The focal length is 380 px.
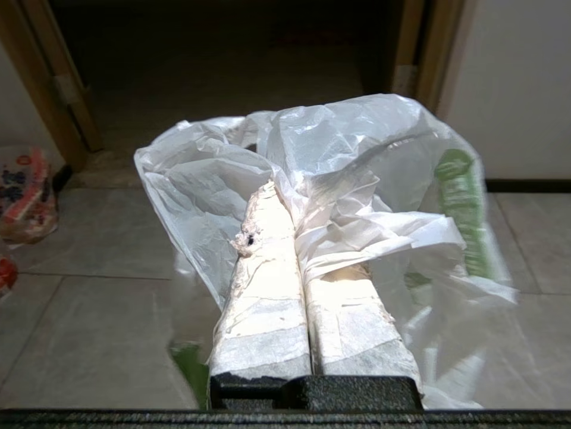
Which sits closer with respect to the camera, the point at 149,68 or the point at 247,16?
the point at 149,68

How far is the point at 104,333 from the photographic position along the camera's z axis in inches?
34.81

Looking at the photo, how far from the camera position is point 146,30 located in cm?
237.1

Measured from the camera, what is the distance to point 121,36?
7.571 feet

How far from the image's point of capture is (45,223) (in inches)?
43.09

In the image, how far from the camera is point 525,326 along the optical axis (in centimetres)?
88.3

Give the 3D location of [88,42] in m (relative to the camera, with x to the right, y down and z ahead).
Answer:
(-1.195, -1.038, 2.241)

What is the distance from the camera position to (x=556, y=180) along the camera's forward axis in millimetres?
1172

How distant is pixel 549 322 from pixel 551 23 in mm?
656

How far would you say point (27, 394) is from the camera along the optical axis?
78.4 centimetres

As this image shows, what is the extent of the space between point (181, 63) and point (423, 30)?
135.1cm

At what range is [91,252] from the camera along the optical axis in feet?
3.508

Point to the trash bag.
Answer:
(353, 167)

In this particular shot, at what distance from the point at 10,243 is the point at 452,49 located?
1.298 metres

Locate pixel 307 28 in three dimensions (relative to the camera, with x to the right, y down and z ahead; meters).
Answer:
(0.127, -1.102, 2.296)

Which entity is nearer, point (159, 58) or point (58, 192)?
point (58, 192)

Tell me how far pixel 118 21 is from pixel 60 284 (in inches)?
84.93

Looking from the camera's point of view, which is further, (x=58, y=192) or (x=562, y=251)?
(x=58, y=192)
